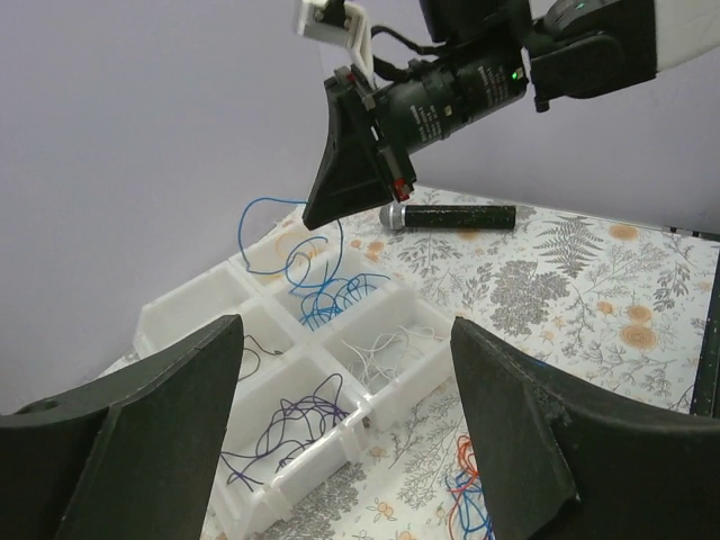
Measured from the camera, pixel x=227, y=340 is 13.4 centimeters away.
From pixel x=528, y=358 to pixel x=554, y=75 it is 26.3 centimeters.
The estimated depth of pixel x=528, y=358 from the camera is 10.5 centimeters.
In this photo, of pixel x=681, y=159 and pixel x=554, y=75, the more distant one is pixel x=681, y=159.
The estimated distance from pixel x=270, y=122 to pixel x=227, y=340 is 77.8 centimeters.
